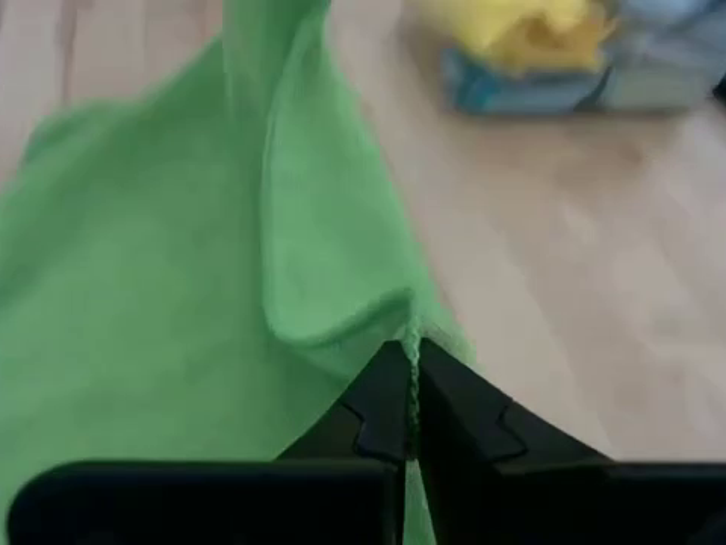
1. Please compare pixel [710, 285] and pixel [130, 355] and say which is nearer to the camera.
Pixel [130, 355].
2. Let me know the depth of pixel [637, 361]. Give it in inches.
Around 9.8 inches.
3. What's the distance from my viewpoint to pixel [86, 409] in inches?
Around 7.6 inches.
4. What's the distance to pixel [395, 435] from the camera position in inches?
Around 2.5 inches.
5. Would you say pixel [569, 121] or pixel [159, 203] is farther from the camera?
Pixel [569, 121].
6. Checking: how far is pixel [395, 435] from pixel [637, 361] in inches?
Around 9.0 inches.
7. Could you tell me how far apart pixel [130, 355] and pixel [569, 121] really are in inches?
Around 12.9 inches.
